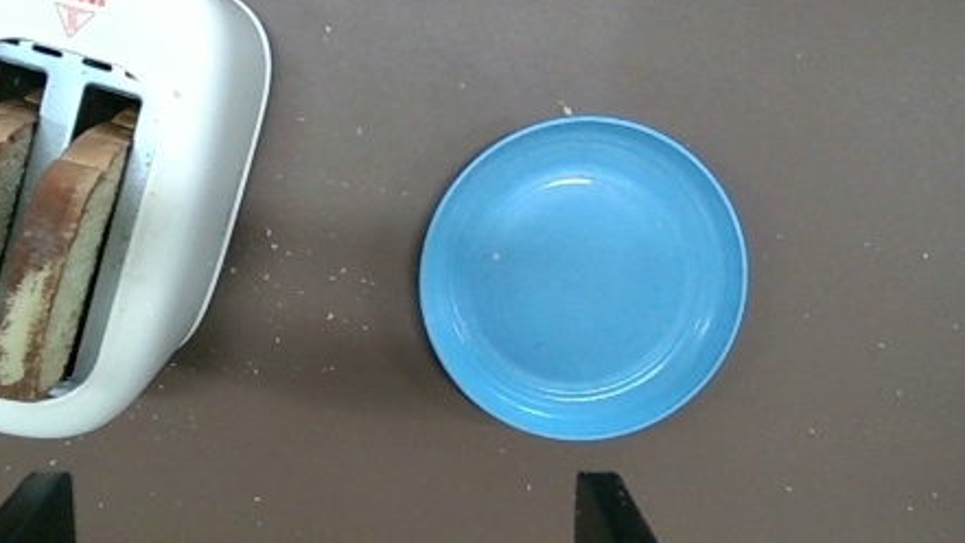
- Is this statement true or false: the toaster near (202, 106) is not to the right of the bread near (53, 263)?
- False.
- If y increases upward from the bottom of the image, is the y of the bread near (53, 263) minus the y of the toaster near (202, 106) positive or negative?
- Negative.
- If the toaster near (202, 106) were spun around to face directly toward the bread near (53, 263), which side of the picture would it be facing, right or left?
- Left.
